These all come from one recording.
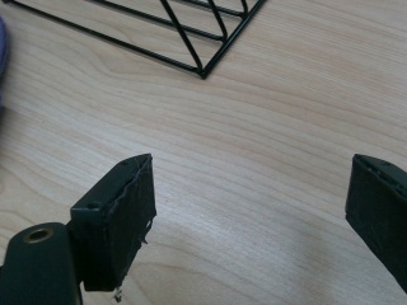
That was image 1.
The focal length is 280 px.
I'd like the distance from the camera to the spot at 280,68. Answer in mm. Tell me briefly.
It's about 174 mm away.

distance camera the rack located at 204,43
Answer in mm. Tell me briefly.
It's about 191 mm away.

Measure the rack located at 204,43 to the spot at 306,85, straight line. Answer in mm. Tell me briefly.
It comes to 76 mm.

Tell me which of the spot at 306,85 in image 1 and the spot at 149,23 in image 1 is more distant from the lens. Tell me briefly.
My answer is the spot at 149,23 in image 1.

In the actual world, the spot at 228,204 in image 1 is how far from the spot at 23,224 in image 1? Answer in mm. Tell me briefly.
The distance is about 99 mm.

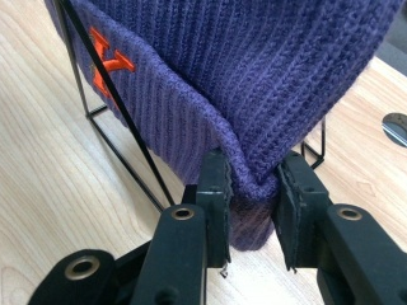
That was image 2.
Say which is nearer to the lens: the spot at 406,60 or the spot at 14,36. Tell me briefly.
That's the spot at 14,36.

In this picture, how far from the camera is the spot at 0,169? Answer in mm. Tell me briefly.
It's roughly 265 mm from the lens.

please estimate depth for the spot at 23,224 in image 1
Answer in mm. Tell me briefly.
Close to 140 mm.

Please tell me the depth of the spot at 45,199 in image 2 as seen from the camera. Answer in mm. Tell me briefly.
Around 252 mm.

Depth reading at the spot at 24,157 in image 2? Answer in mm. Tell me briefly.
Approximately 271 mm.

